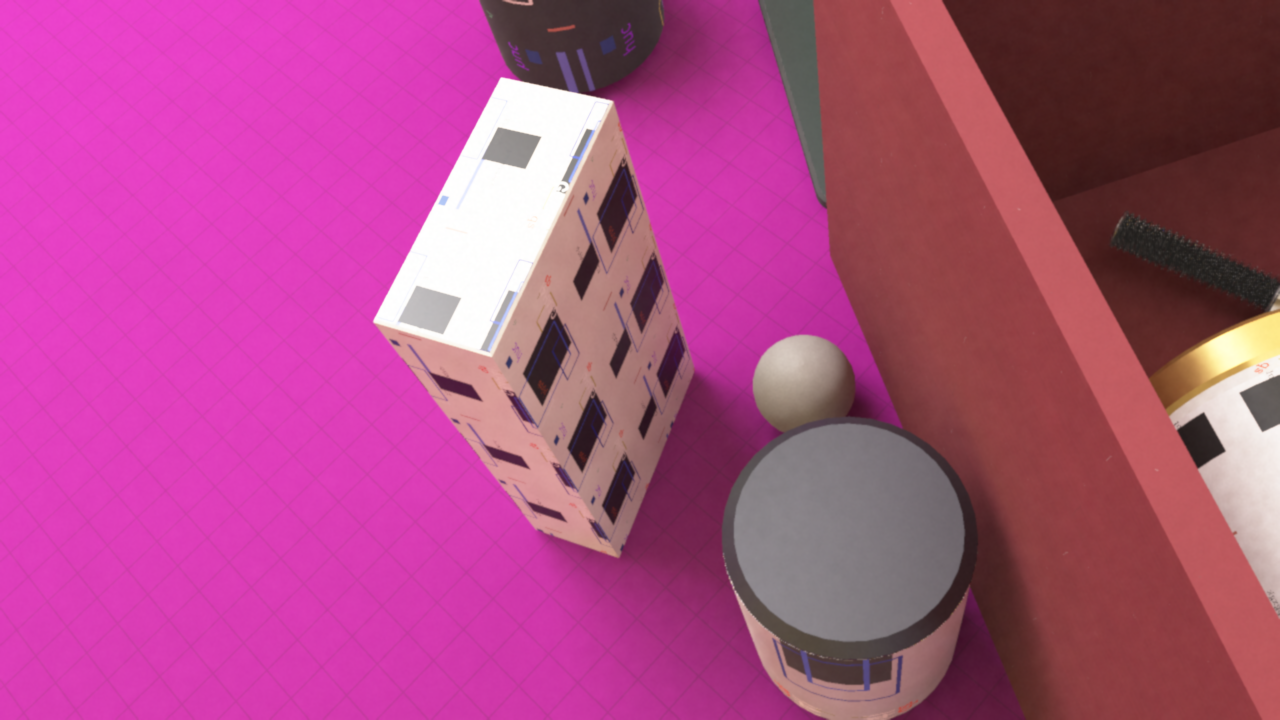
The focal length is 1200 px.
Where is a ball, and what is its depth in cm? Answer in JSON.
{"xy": [803, 382], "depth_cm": 45.0}
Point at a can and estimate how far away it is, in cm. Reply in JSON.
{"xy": [851, 564], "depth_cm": 34.3}
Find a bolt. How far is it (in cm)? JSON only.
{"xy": [1195, 261], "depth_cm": 45.7}
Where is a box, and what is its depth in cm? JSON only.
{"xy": [547, 314], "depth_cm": 34.2}
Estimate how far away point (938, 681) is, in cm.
42.1
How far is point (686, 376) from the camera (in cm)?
49.3
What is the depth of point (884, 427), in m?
0.361
